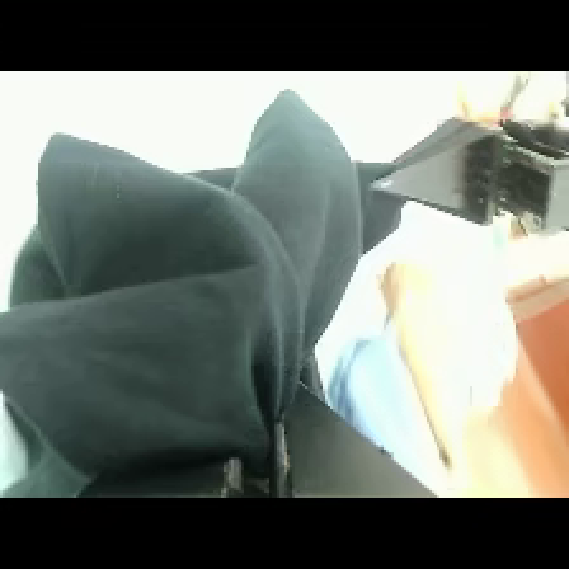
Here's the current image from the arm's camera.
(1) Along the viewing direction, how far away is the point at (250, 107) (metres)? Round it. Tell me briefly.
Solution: 0.70 m, roughly.
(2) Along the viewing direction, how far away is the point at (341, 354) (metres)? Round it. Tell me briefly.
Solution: 0.81 m, roughly.
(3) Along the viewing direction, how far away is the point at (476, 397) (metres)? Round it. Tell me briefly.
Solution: 1.11 m, roughly.
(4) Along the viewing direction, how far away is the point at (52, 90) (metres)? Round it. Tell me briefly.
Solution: 0.48 m, roughly.
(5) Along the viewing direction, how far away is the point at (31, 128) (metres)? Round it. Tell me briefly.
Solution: 0.46 m, roughly.
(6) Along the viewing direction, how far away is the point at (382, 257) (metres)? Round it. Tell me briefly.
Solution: 1.02 m, roughly.
